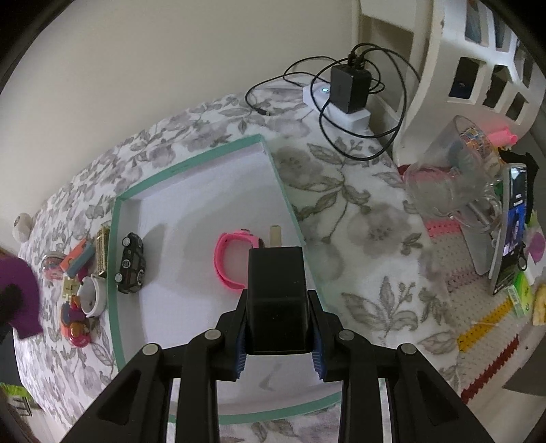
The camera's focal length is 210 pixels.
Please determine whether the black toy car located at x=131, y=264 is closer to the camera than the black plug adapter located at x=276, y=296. no
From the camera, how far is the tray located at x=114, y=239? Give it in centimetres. approximately 22.4 centimetres
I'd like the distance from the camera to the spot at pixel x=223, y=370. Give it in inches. approximately 2.5 inches
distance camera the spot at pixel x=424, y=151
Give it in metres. approximately 0.208 metres
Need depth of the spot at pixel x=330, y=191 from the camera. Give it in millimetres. approximately 232 millimetres
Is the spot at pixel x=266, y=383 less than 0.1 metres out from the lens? no
